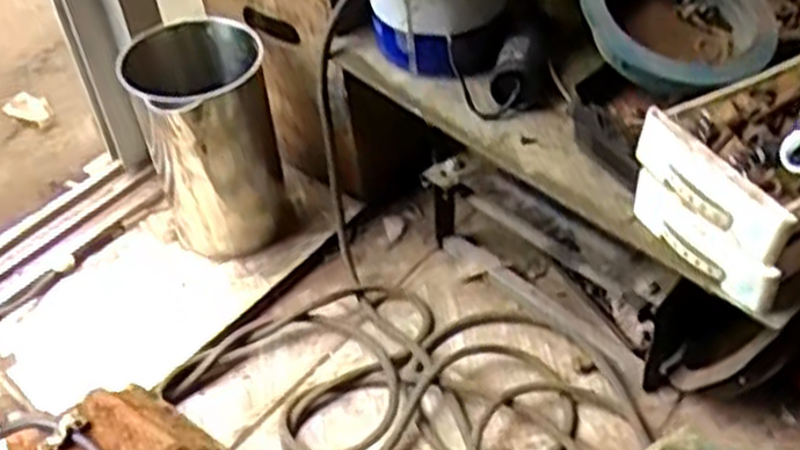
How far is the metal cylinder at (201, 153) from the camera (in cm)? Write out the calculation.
Edge pixels: (174, 21), (262, 248)
Actual span ≈ 24.0 cm
Span in pixels = √((262 − 174)² + (248 − 21)²) = 243 px
Focal length ≈ 910 px
Distance from the camera = focal length × actual span ÷ span in pixels = 910 × 24.0 ÷ 243 = 89.9 cm
